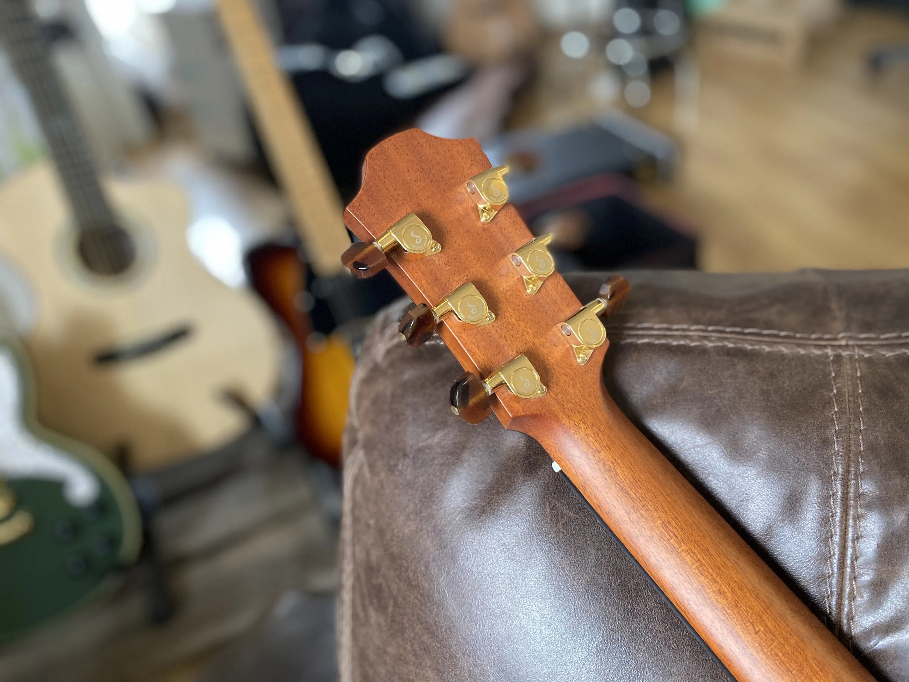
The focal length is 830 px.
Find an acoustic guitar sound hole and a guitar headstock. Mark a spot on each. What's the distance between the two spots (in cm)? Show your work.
Acoustic guitar sound hole: at (106, 250), depth ≈ 127.1 cm
Guitar headstock: at (478, 279), depth ≈ 49.3 cm
Offset across the image ≈ 55.9 cm
Depth offset = 127.1 - 49.3 = 77.8 cm
Straight-line distance = √(offset across the image² + depth offset²) = √(55.9² + 77.8²) = 95.8 cm
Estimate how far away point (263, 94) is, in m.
1.388
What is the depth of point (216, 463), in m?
1.612
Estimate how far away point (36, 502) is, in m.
1.124
